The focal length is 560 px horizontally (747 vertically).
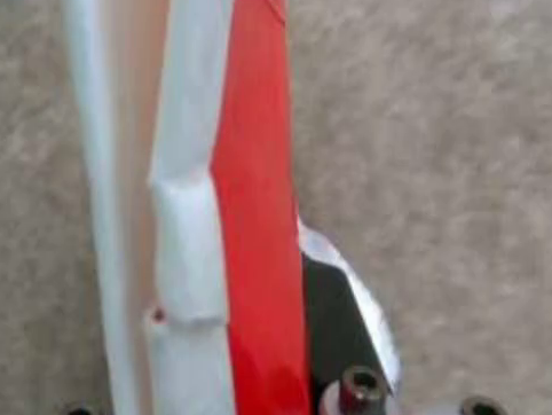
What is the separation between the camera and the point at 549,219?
143 mm

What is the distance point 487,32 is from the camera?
155 mm

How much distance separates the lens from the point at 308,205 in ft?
0.448

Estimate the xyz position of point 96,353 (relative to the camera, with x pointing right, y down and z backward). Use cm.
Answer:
(-4.0, 2.5, -12.0)

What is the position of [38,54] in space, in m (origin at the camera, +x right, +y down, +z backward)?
(-0.060, -0.029, -0.136)

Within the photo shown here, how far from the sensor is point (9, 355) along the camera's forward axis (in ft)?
0.383

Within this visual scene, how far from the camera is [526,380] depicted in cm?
13.2

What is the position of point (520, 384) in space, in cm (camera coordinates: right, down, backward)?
(5.4, 3.0, -13.2)

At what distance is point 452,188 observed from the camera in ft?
0.466

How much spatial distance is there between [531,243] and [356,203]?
4.2cm

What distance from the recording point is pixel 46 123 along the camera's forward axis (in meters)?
0.132

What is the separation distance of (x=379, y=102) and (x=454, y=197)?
0.025m

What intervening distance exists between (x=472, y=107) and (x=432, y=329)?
4.4cm

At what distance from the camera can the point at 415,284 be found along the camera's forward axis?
0.134 metres

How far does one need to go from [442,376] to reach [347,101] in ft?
0.177

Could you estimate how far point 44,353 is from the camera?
118 millimetres

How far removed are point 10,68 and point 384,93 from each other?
9.4 centimetres

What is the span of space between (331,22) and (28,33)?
0.078m
